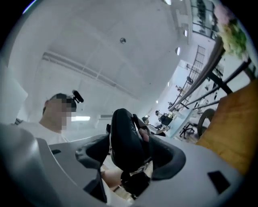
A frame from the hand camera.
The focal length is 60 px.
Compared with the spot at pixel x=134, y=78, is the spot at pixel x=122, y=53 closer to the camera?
Yes.

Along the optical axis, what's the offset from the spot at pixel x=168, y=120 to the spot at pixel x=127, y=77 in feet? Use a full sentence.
The difference in camera distance, the spot at pixel x=127, y=77 minus the spot at pixel x=168, y=120, is 2.9 ft.

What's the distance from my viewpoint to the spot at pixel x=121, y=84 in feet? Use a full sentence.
Measured from the camera, the spot at pixel x=121, y=84 is 10.0 ft away.

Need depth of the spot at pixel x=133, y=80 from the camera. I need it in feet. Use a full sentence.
The range from the camera to the spot at pixel x=133, y=80 is 11.1 ft.

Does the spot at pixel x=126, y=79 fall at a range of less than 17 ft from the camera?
Yes.

